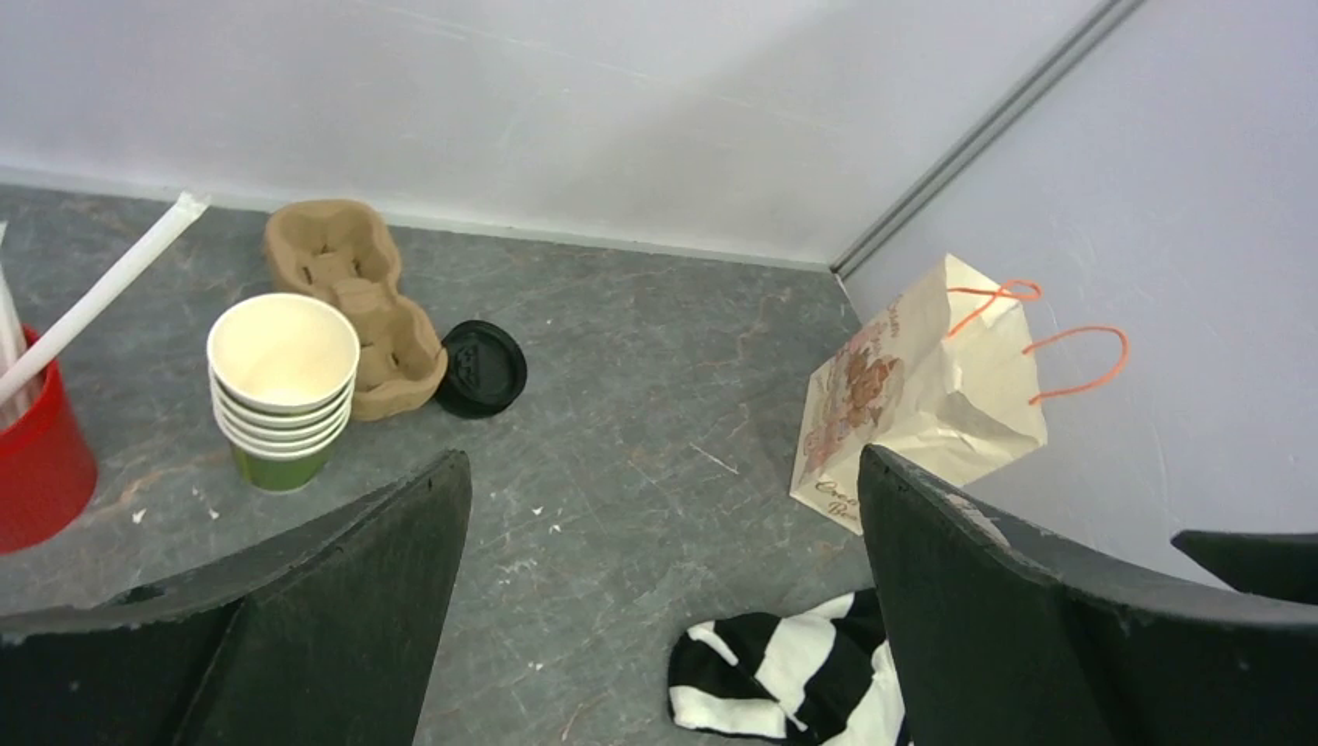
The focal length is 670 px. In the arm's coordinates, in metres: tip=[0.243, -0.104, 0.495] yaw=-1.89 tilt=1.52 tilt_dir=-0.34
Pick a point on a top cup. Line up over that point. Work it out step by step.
Top cup: at (282, 342)
Spot straight below the gripper: (374, 744)
Error right in the picture ≈ -0.132 m
Error up in the picture ≈ 0.211 m
Picture right, in the arm's axes = (cos(yaw), sin(yaw)) = (cos(-1.89), sin(-1.89)) = (-0.314, -0.949)
Picture up, in the arm's axes = (-sin(yaw), cos(yaw)) = (0.949, -0.314)
Move = error right × picture right + error up × picture up = -0.132 × (-0.314, -0.949) + 0.211 × (0.949, -0.314) = (0.242, 0.059) m
Goal = tip + move = (0.243, -0.104) + (0.242, 0.059) = (0.485, -0.045) m
Length of the move = √(0.242² + 0.059²) = 0.249 m
Lined up before the move (within 0.02 m)? 0.249 ≥ 0.02, so no
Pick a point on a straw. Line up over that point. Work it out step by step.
Straw: at (190, 205)
Spot straight below the gripper: (374, 744)
Error right in the picture ≈ -0.183 m
Error up in the picture ≈ 0.220 m
Picture right, in the arm's axes = (cos(yaw), sin(yaw)) = (cos(-1.89), sin(-1.89)) = (-0.314, -0.949)
Picture up, in the arm's axes = (-sin(yaw), cos(yaw)) = (0.949, -0.314)
Move = error right × picture right + error up × picture up = -0.183 × (-0.314, -0.949) + 0.220 × (0.949, -0.314) = (0.266, 0.105) m
Goal = tip + move = (0.243, -0.104) + (0.266, 0.105) = (0.509, 0.001) m
Length of the move = √(0.266² + 0.105²) = 0.286 m
Lined up before the move (within 0.02 m)? 0.286 ≥ 0.02, so no
